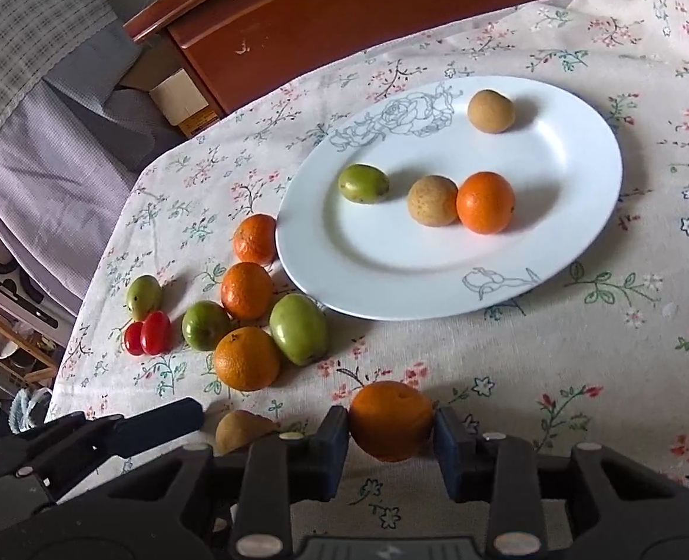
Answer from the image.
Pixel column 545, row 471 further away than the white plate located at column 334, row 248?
No
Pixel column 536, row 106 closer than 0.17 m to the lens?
No
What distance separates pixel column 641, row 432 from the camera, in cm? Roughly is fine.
Roughly 12 cm
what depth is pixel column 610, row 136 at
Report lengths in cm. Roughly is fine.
Roughly 20 cm
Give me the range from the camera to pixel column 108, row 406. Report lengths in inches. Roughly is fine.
Roughly 11 in
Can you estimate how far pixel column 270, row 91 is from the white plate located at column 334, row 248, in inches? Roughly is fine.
Roughly 11 in
